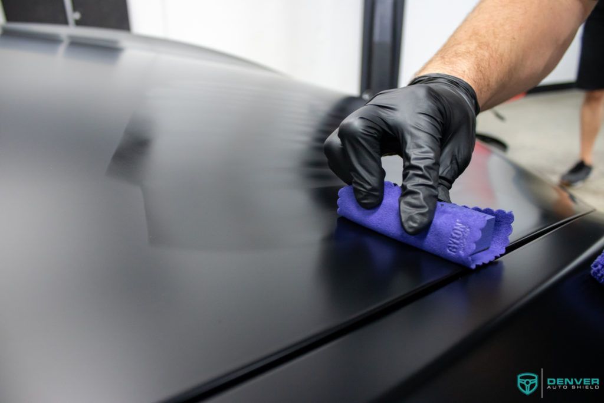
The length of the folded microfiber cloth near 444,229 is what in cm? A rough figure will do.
10 centimetres
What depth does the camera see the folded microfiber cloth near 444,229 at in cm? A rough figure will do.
30 centimetres
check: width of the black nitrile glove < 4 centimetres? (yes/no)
No
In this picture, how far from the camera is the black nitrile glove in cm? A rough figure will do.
34 centimetres
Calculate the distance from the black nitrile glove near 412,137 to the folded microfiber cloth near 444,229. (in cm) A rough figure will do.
6 centimetres
